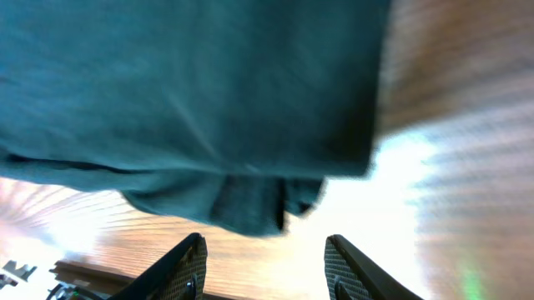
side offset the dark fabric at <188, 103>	left 0.034 m
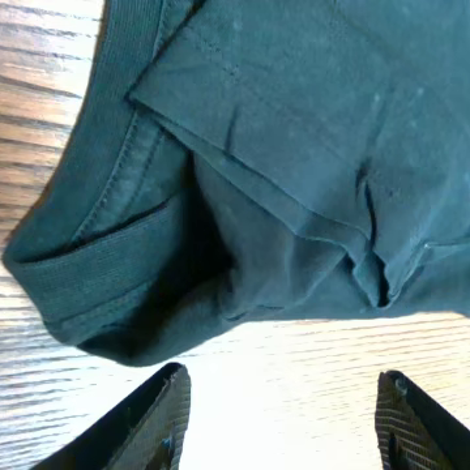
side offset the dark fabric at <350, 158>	right 0.025 m
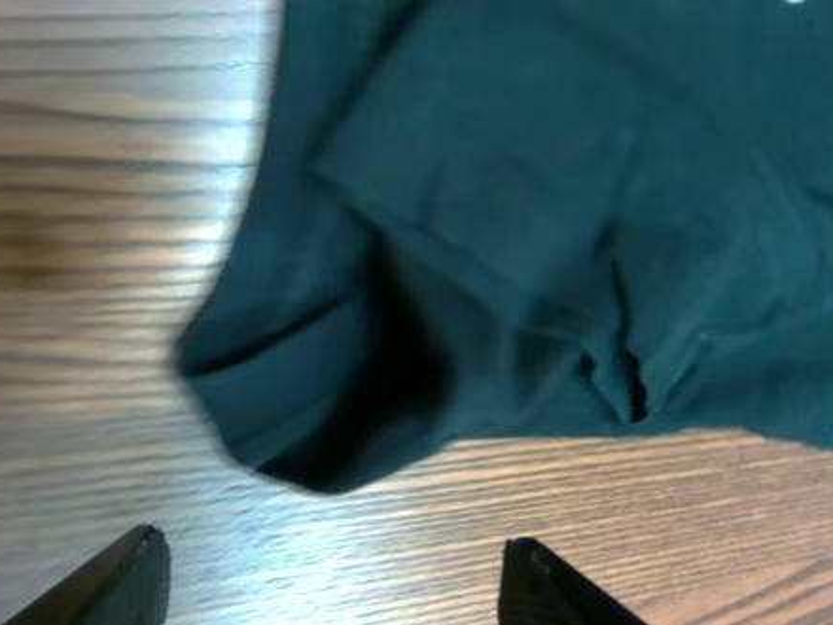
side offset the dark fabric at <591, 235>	right 0.072 m
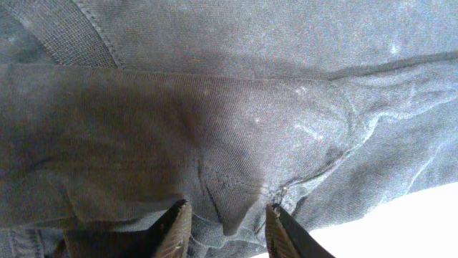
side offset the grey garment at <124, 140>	left 0.040 m
